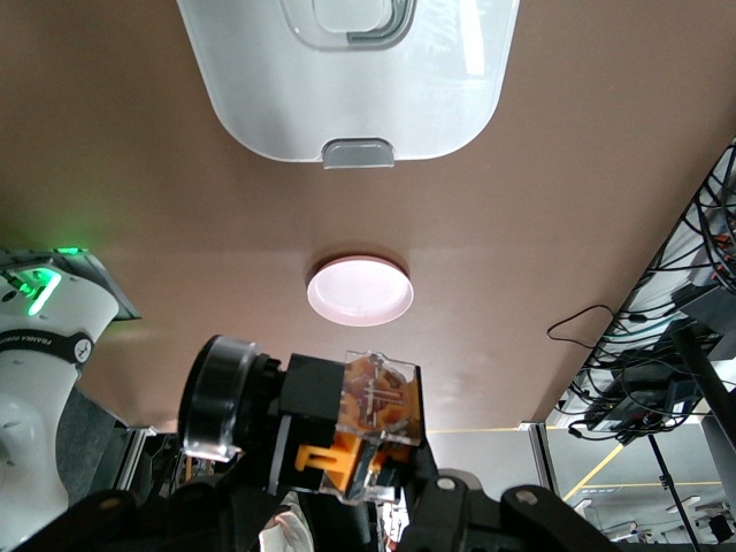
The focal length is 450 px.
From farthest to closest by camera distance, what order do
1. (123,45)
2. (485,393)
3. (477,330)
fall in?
(485,393), (477,330), (123,45)

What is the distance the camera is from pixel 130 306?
81.9 cm

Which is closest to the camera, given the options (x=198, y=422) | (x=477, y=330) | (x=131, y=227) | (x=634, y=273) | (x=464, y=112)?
(x=198, y=422)

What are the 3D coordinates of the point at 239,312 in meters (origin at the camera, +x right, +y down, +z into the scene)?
(-0.249, 0.059, 0.837)

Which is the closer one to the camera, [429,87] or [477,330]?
[429,87]

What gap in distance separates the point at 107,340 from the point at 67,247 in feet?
0.92

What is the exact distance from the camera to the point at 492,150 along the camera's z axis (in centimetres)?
57.3

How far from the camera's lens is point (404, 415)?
135mm

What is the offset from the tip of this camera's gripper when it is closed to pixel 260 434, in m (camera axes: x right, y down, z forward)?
(-0.022, -0.018, -0.035)

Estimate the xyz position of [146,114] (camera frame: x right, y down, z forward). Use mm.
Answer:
(-267, -197, 524)

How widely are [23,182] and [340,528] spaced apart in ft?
2.15

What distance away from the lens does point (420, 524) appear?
9.3cm

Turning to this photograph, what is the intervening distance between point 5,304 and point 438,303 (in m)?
0.71

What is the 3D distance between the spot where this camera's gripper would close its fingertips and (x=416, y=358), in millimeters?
831

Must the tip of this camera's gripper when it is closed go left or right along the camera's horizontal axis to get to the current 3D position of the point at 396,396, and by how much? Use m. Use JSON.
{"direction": "right", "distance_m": 0.018}

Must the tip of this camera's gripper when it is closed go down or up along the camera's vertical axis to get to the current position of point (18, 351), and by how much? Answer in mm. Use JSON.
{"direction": "down", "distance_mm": 40}

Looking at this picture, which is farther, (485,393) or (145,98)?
(485,393)

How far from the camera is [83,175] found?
591 millimetres

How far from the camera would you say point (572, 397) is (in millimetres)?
1139

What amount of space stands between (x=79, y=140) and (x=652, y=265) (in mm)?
880

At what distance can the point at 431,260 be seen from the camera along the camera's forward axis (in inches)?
28.90

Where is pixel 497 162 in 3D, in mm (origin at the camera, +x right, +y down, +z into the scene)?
(166, -156, 588)

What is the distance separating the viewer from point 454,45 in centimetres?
32.4

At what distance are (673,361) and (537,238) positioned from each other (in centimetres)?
52.0

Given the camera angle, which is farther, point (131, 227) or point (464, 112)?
point (131, 227)

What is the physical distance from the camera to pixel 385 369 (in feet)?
0.49

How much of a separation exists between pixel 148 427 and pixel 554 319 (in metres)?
1.12
